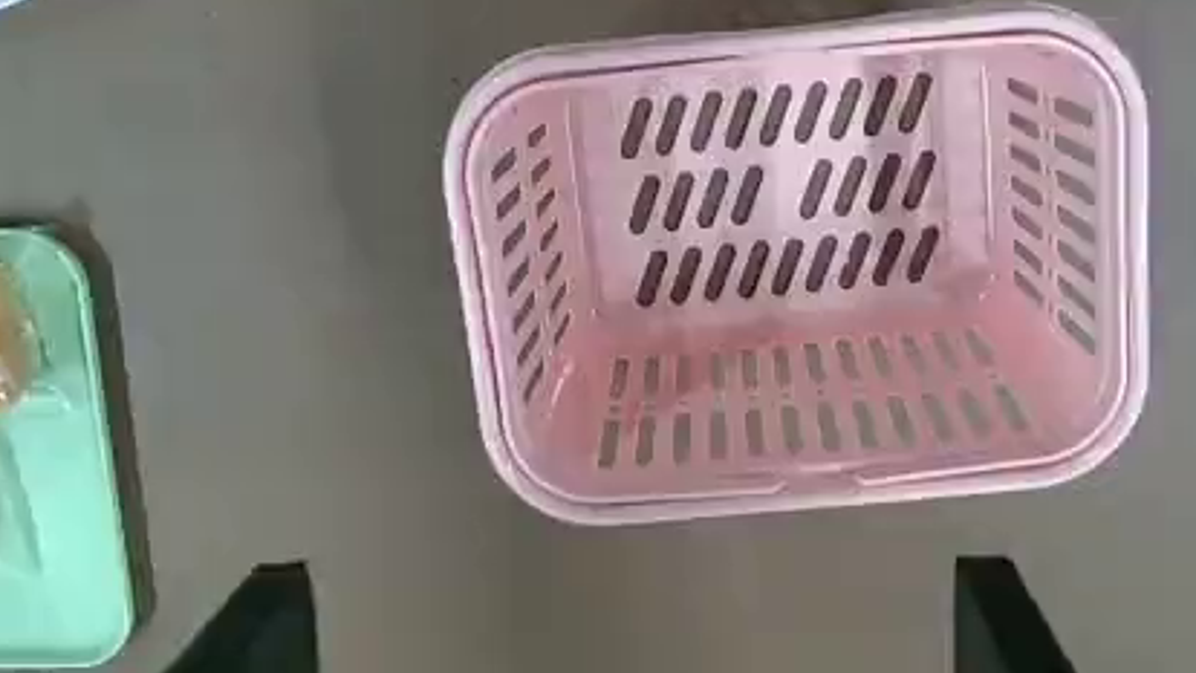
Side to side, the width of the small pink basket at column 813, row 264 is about 0.276 m.
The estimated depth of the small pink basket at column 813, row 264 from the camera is 0.606 m.
